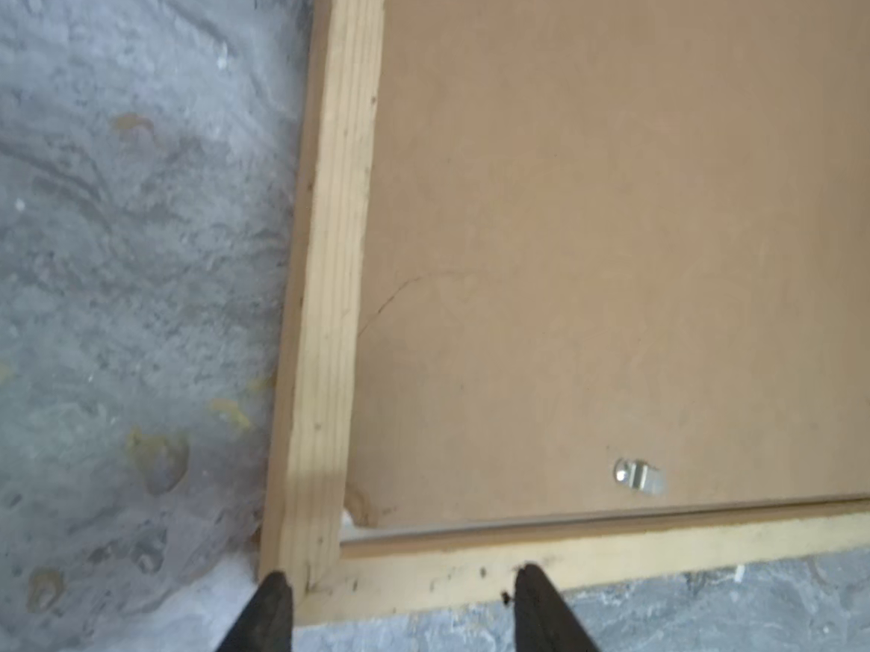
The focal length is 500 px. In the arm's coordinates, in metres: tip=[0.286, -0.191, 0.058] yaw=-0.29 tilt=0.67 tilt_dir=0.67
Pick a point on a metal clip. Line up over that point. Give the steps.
Metal clip: pixel (633, 472)
Going straight down, the gripper lands at: (343, 544)
Gap right in the picture ≈ 0.106 m
Gap up in the picture ≈ 0.004 m
Picture right, in the arm's axes = (cos(yaw), sin(yaw)) = (cos(-0.29), sin(-0.29)) = (0.958, -0.286)
Picture up, in the arm's axes = (-sin(yaw), cos(yaw)) = (0.286, 0.958)
Move = gap right * picture right + gap up * picture up = 0.106 * (0.958, -0.286) + 0.004 * (0.286, 0.958) = (0.103, -0.026) m
New position = tip + move = (0.286, -0.191) + (0.103, -0.026) = (0.389, -0.217) m
Length of the move = sqrt(0.103^2 + (-0.026)^2) = 0.106 m
Already lined up (within 0.02 m)? 0.106 >= 0.02, so no
